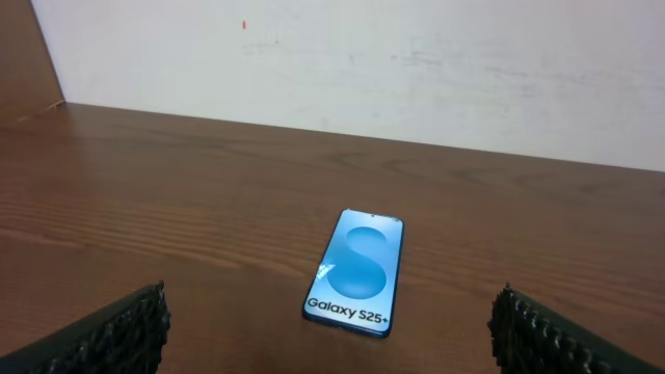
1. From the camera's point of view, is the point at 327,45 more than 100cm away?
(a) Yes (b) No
(b)
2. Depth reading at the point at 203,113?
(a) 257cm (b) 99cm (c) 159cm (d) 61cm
(d)
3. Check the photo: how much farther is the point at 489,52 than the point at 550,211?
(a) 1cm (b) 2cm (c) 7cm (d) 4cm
(c)
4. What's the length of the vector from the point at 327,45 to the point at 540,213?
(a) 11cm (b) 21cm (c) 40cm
(c)
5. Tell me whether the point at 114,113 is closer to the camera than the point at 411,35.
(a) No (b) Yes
(a)
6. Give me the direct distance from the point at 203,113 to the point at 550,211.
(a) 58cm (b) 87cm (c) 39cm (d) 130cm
(a)
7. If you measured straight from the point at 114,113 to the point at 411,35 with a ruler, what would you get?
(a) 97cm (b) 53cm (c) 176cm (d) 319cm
(b)
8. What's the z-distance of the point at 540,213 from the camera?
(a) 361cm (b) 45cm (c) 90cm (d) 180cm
(b)
